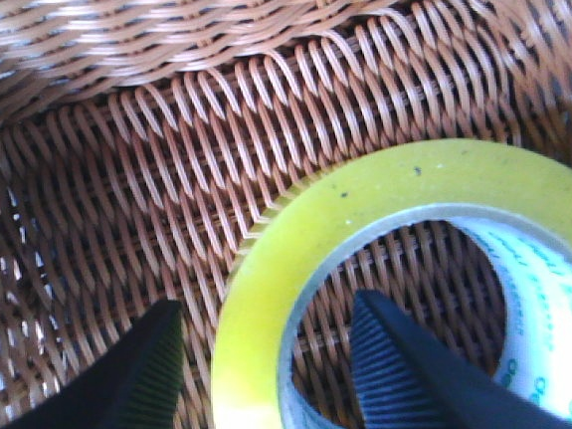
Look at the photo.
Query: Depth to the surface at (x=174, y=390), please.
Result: 105 millimeters
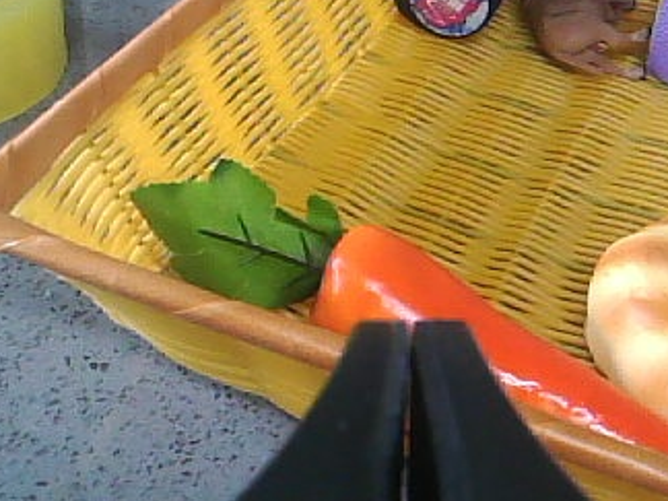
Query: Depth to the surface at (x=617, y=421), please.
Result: 286 millimeters
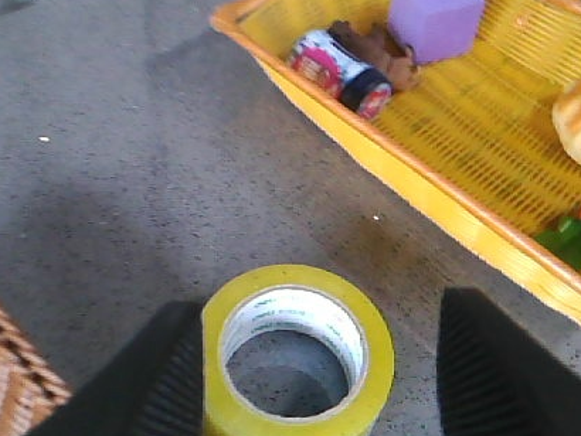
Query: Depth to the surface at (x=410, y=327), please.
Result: 454 millimeters
